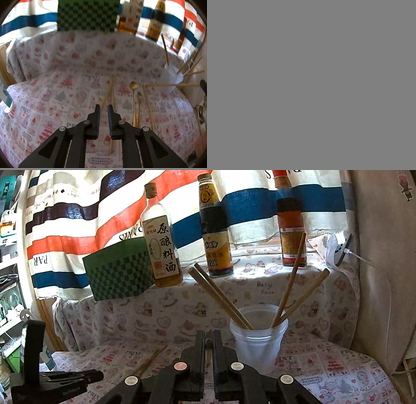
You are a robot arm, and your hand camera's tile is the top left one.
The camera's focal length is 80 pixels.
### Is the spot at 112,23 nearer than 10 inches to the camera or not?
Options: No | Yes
Yes

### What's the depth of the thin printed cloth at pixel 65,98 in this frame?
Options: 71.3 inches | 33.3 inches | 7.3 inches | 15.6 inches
7.3 inches

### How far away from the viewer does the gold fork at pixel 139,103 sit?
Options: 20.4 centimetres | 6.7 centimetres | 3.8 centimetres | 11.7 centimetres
20.4 centimetres

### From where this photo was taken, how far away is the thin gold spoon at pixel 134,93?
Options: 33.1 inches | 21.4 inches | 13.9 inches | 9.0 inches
9.0 inches

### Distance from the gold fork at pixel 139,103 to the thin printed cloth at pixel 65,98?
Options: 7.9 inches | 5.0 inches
7.9 inches

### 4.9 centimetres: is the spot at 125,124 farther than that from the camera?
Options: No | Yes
Yes

